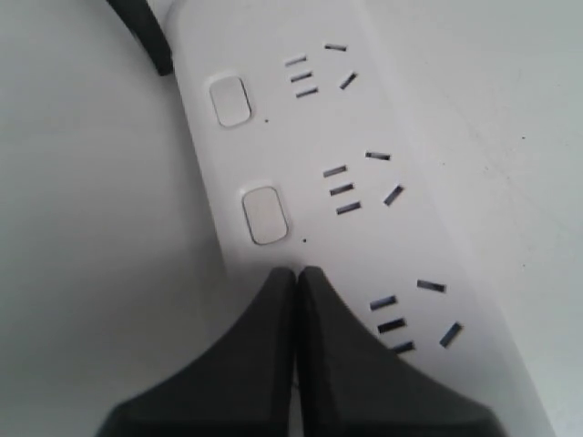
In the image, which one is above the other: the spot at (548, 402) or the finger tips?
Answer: The finger tips
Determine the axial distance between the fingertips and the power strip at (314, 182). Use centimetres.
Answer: 2.6 cm
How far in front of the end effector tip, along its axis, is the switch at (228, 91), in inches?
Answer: 1.9 in
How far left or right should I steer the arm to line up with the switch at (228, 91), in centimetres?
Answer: Left 2.1 cm
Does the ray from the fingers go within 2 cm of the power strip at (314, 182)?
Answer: No
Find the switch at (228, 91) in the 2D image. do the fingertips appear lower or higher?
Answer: Lower
